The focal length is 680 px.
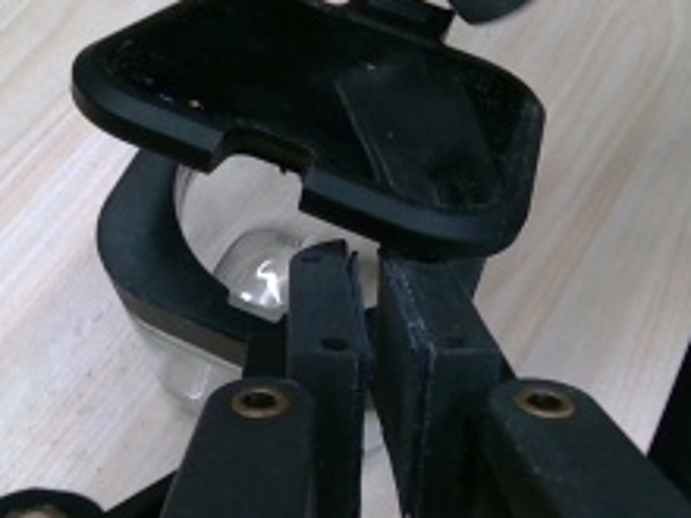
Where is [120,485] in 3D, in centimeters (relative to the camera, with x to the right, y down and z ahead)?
(-6.3, 6.4, 18.5)

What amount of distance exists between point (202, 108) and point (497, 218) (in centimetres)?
5.6

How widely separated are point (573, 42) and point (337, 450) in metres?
0.250

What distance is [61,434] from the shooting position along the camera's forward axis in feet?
0.624

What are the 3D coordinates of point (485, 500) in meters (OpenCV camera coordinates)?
(0.016, 0.027, 0.076)

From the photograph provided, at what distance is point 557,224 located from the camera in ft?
0.794

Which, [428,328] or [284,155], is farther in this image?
[284,155]

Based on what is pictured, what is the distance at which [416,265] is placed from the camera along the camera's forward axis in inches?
4.28

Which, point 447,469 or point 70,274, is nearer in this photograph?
point 447,469

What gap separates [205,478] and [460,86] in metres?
0.107

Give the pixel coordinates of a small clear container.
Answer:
[186,280]

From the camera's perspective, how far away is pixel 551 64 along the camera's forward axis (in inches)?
10.96

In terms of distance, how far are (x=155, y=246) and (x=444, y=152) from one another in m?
0.058

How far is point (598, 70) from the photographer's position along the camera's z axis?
0.280 metres

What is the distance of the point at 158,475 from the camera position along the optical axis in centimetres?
18.8

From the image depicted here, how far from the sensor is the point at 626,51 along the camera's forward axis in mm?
286

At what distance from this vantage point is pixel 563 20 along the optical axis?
0.291m

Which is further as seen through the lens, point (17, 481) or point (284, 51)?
point (17, 481)
